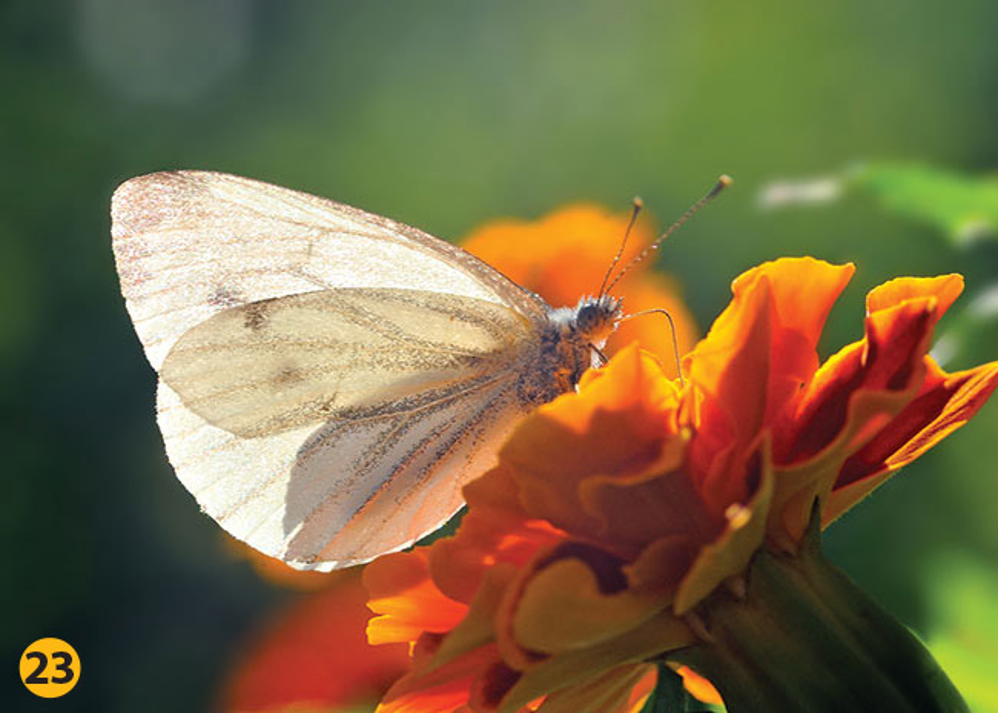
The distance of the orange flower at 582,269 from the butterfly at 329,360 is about 0.038m.
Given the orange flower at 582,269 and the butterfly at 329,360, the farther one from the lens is the orange flower.
